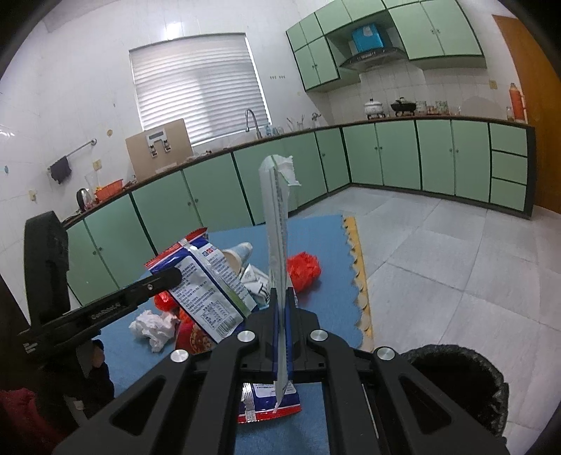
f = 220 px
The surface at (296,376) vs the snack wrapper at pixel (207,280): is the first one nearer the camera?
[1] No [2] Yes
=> [2] Yes
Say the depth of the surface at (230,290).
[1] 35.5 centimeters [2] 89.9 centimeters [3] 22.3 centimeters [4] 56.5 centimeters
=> [3] 22.3 centimeters
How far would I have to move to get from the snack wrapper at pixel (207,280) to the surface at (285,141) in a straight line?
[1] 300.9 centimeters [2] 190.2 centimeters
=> [2] 190.2 centimeters
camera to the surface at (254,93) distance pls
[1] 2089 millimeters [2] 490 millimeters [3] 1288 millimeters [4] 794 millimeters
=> [1] 2089 millimeters
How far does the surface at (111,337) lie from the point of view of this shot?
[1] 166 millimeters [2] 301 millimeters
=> [2] 301 millimeters
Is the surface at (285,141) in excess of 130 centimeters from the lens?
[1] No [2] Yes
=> [2] Yes
